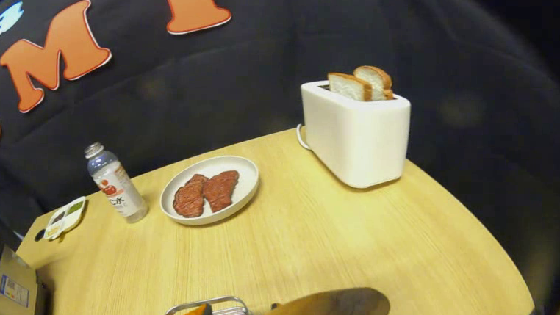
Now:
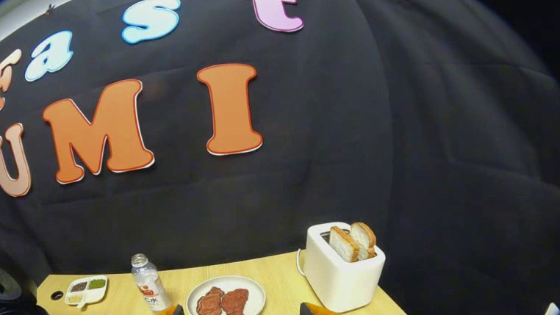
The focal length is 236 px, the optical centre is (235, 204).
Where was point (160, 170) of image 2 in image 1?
[121, 64]
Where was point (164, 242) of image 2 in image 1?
[141, 140]
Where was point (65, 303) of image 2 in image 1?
[45, 240]
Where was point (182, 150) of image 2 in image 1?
[140, 38]
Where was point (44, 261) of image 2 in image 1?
[35, 207]
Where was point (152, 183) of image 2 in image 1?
[115, 79]
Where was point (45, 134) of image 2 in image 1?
[4, 76]
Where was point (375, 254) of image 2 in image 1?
[395, 98]
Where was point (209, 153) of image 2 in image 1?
[171, 34]
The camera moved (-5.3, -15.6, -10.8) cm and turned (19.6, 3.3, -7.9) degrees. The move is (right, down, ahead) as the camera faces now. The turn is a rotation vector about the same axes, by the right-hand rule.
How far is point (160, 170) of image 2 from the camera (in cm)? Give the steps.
In image 1: (121, 64)
Lens distortion: too large to triangulate
Depth by eye ≈ 62.8 cm
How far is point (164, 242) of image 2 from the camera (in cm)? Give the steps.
In image 1: (141, 140)
Lens distortion: too large to triangulate
Depth by eye ≈ 70.9 cm
